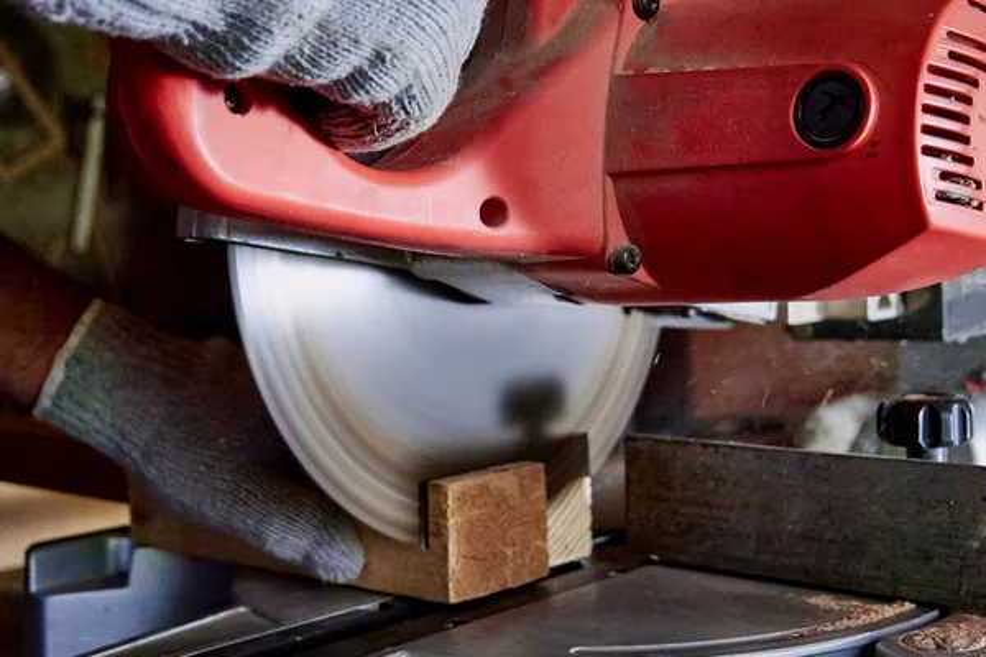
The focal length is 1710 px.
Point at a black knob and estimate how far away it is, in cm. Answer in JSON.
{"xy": [926, 424], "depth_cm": 92.2}
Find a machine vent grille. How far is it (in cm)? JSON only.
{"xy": [953, 117], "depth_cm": 81.8}
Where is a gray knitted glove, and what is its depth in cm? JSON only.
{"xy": [196, 439], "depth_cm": 97.6}
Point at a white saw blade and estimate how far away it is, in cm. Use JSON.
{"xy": [424, 378], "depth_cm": 96.5}
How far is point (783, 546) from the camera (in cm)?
95.6
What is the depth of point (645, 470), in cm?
101.3
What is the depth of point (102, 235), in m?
1.225
